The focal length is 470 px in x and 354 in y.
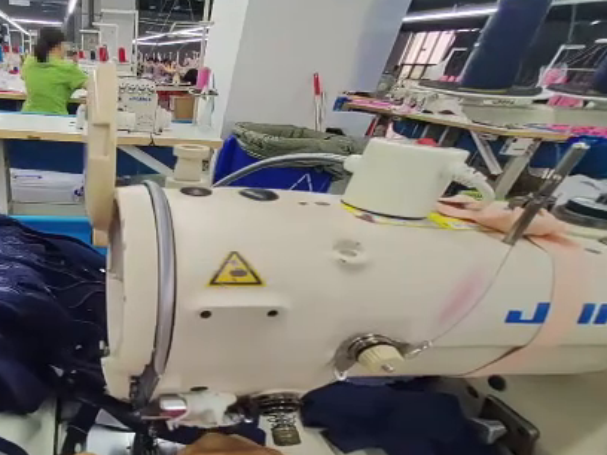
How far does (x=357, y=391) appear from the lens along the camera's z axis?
382 mm

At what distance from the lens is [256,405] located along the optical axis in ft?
0.782

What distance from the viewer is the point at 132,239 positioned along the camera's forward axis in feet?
0.550

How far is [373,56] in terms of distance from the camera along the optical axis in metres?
3.042

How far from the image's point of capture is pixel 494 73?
0.581m

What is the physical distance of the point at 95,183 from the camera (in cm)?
21.1

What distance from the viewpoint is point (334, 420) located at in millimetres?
363

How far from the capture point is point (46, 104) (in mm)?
2562
